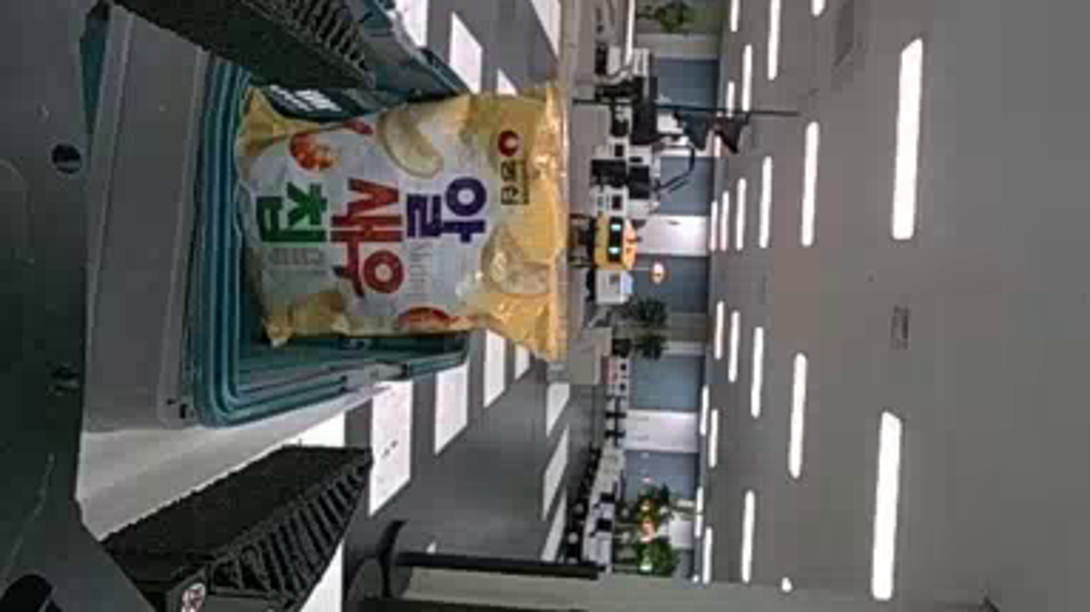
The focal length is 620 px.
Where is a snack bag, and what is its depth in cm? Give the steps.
Pixel: (405, 200)
Edges: (400, 110), (402, 332)
Size in the image = √((402 − 400)² + (332 − 110)²) = 222 px
Real size ≈ 15.0 cm
Depth = focal length × real size ÷ size in the image = 620 × 15.0 ÷ 222 = 41.9 cm
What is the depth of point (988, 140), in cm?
305.8
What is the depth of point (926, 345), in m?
3.62
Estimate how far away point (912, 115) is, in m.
3.95
